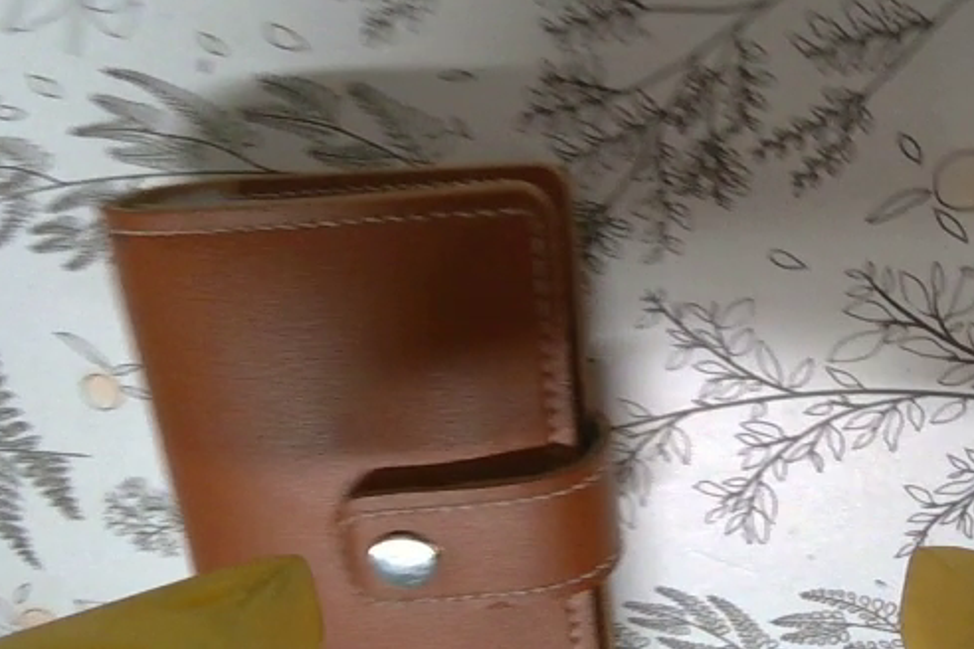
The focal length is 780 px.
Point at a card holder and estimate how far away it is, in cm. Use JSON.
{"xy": [361, 353], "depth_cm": 10.9}
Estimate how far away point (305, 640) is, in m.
0.090
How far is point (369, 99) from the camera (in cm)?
12.4
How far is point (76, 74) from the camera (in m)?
0.132
